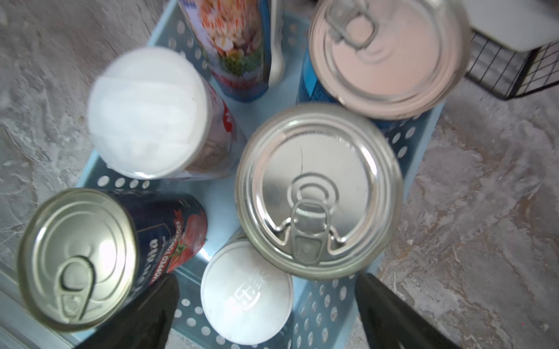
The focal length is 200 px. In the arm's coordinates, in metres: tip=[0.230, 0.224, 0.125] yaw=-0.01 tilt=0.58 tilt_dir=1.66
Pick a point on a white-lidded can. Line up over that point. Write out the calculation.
White-lidded can: at (164, 128)
Where the gripper would land: (277, 234)
Offset right in the picture ≈ -0.056 m
Offset up in the picture ≈ 0.072 m
Picture right, in the arm's axes = (cos(yaw), sin(yaw)) = (cos(-0.01), sin(-0.01)) = (1.000, -0.010)
Picture up, in the arm's axes = (-sin(yaw), cos(yaw)) = (0.010, 1.000)
Move = offset right · picture right + offset up · picture up = -0.056 · (1.000, -0.010) + 0.072 · (0.010, 1.000) = (-0.055, 0.073) m
Goal = tip + move = (0.230, 0.224) + (-0.055, 0.073) = (0.175, 0.297) m
Distance to move = √((-0.055)² + 0.073²) = 0.091 m
Lined up already (within 0.02 m)? 0.091 ≥ 0.02, so no
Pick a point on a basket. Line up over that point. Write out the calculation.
Basket: at (319, 325)
Where the gripper would land: (277, 234)
Offset right in the picture ≈ 0.034 m
Offset up in the picture ≈ -0.051 m
Picture right, in the arm's axes = (cos(yaw), sin(yaw)) = (cos(-0.01), sin(-0.01)) = (1.000, -0.010)
Picture up, in the arm's axes = (-sin(yaw), cos(yaw)) = (0.010, 1.000)
Move = offset right · picture right + offset up · picture up = 0.034 · (1.000, -0.010) + (-0.051) · (0.010, 1.000) = (0.033, -0.051) m
Goal = tip + move = (0.230, 0.224) + (0.033, -0.051) = (0.263, 0.173) m
Distance to move = √(0.033² + (-0.051)²) = 0.061 m
Lined up already (within 0.02 m)? 0.061 ≥ 0.02, so no
